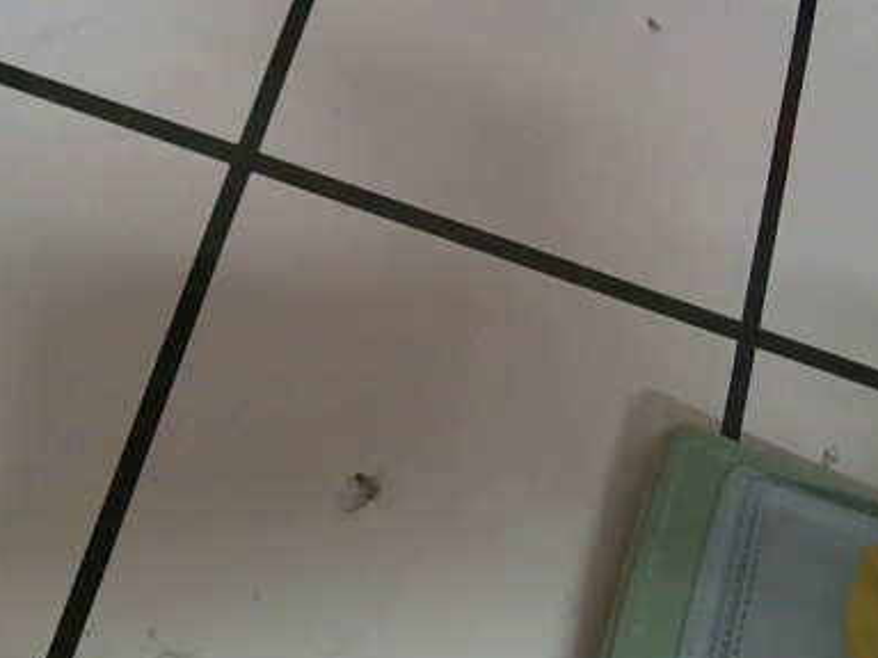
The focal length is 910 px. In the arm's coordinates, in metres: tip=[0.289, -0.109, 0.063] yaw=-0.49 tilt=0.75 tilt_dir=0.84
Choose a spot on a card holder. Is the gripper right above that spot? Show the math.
Card holder: pixel (739, 622)
Where the gripper would land: (326, 557)
Offset right in the image ≈ 0.072 m
Offset up in the image ≈ -0.012 m
Image right, in the arm's axes = (cos(yaw), sin(yaw)) = (cos(-0.49), sin(-0.49)) = (0.882, -0.471)
Image up, in the arm's axes = (-sin(yaw), cos(yaw)) = (0.471, 0.882)
Move = offset right × image right + offset up × image up = 0.072 × (0.882, -0.471) + (-0.012) × (0.471, 0.882) = (0.058, -0.044) m
New position = tip + move = (0.289, -0.109) + (0.058, -0.044) = (0.347, -0.153) m
Length of the move = √(0.058² + (-0.044)²) = 0.073 m
Lined up (within 0.02 m)? 0.073 ≥ 0.02, so no
